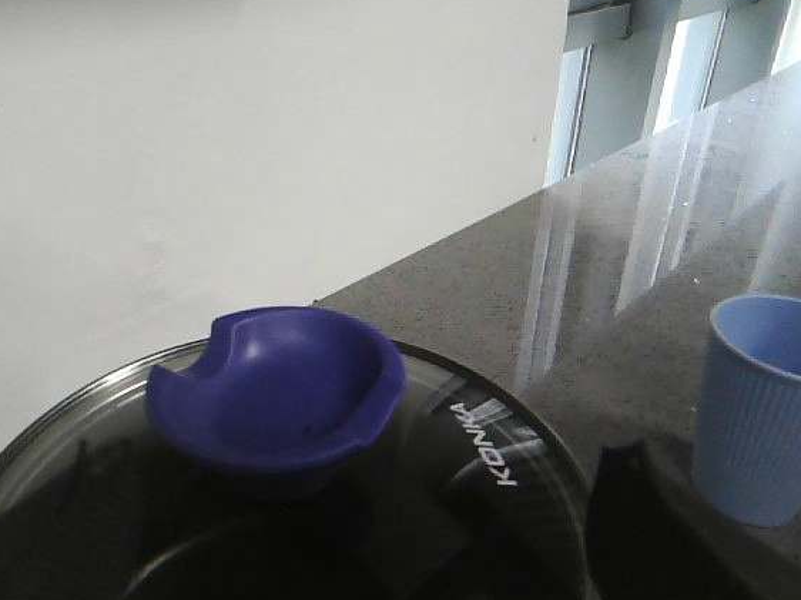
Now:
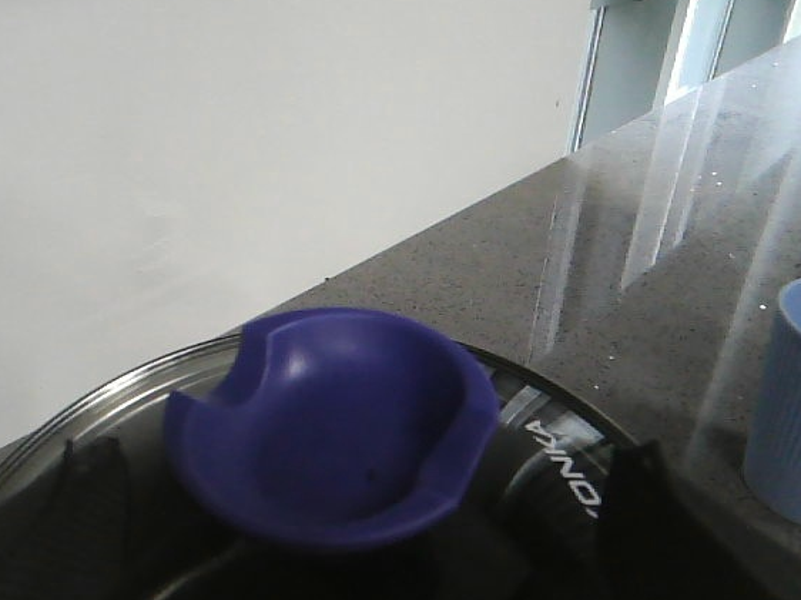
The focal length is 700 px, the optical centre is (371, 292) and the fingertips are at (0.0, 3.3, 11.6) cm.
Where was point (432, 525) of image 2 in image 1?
[344, 456]
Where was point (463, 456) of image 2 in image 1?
[376, 413]
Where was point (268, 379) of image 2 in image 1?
[232, 360]
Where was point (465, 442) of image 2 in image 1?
[378, 404]
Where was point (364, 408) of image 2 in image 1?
[305, 382]
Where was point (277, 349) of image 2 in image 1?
[239, 338]
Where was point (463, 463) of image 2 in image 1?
[376, 418]
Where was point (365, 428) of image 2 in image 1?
[304, 397]
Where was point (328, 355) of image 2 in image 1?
[281, 342]
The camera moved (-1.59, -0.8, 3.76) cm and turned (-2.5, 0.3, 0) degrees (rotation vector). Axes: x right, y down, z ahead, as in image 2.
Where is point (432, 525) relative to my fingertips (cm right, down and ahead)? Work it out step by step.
Match in image 1: (344, 456)
Lens distortion: small
Without the rotation = (344, 456) rotated by (2.5, -0.3, 0) degrees = (341, 424)
Shift in y = 424 − 525 = -101 px
Pixels from centre = 424 − 292 = 132 px
Depth = (focal length × move down − pixels from centre × move ahead) ÷ shift = (700 × (-0.8) − 132 × 3.76) ÷ (-101) = (-560 − 496.32) ÷ (-101) = -1056.32 ÷ (-101) = 10.5 cm
Right of the camera = (x − centre x) × depth ÷ focal length = (432 − 371) × 10.5 ÷ 700 = 0.9 cm
Down from the camera = (y − centre y) × depth ÷ focal length = (525 − 292) × 10.5 ÷ 700 = 3.5 cm
Offset = (right, down, depth) − fingertips = (0.9, 3.5, 10.5) − (0.0, 3.3, 11.6) = (0.9, 0.2, -1.1) cm
Would the fingertips close on that exact spot? yes
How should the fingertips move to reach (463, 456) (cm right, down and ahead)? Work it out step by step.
Match in image 1: (376, 413)
Lens distortion: small
Without the rotation = (376, 413) rotated by (2.5, -0.3, 0) degrees = (372, 382)
Shift in x = 372 − 463 = -91 px
Pixels from centre = 372 − 371 = 1 px
Depth = (focal length × move right − pixels from centre × move ahead) ÷ shift = (700 × (-1.59) − 1 × 3.76) ÷ (-91) = (-1113 − 3.76) ÷ (-91) = -1116.76 ÷ (-91) = 12.3 cm
Right of the camera = (x − centre x) × depth ÷ focal length = (463 − 371) × 12.3 ÷ 700 = 1.6 cm
Down from the camera = (y − centre y) × depth ÷ focal length = (456 − 292) × 12.3 ÷ 700 = 2.9 cm
Offset = (right, down, depth) − fingertips = (1.6, 2.9, 12.3) − (0.0, 3.3, 11.6) = (1.6, -0.4, 0.7) cm
Would the fingertips close on that exact spot? maybe
